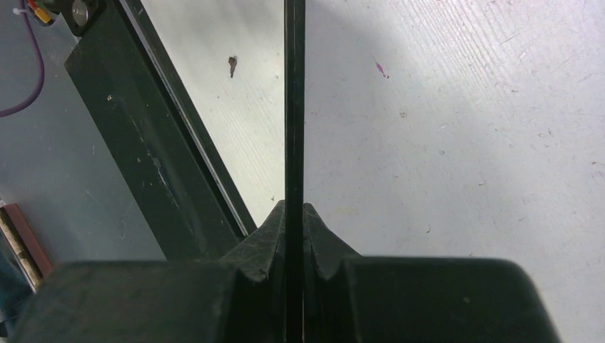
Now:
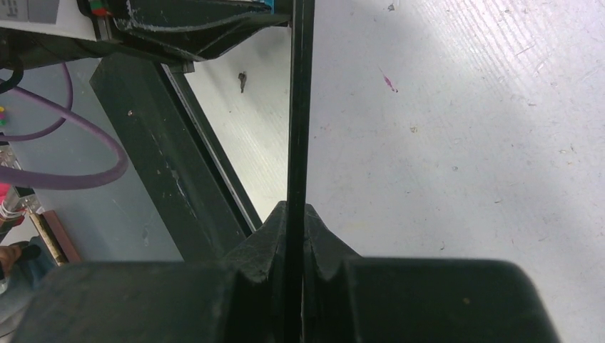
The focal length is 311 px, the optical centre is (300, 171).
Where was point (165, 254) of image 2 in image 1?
[144, 247]
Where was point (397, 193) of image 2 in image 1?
[386, 177]
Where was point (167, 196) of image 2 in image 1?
[147, 185]
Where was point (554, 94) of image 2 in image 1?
[535, 81]
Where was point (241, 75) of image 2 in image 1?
[231, 59]
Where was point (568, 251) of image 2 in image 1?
[545, 230]
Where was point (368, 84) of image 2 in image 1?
[360, 70]
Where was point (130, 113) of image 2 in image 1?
[109, 97]
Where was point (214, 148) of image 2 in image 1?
[199, 134]
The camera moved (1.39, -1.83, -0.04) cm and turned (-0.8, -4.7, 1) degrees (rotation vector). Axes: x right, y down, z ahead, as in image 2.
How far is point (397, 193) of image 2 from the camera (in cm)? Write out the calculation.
In image 1: (386, 177)
Lens distortion: small
With the camera's turn undone = (386, 177) rotated by (0.8, 4.7, -1) degrees = (414, 171)
Parallax in y = 171 - 193 = -22 px
Pixels from centre = 171 - 171 = 0 px
Depth = (focal length * move down - pixels from centre * move ahead) / parallax = (311 * (-1.83) - 0 * (-0.04)) / (-22) = (-569.13 - 0) / (-22) = -569.13 / (-22) = 25.9 cm
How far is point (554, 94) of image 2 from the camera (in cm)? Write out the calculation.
In image 1: (535, 81)
Lens distortion: small
With the camera's turn undone = (535, 81) rotated by (0.8, 4.7, -1) degrees = (577, 65)
Parallax in y = 65 - 94 = -29 px
Pixels from centre = 65 - 171 = -106 px
Depth = (focal length * move down - pixels from centre * move ahead) / parallax = (311 * (-1.83) - (-106) * (-0.04)) / (-29) = (-569.13 - 4.24) / (-29) = -573.37 / (-29) = 19.8 cm
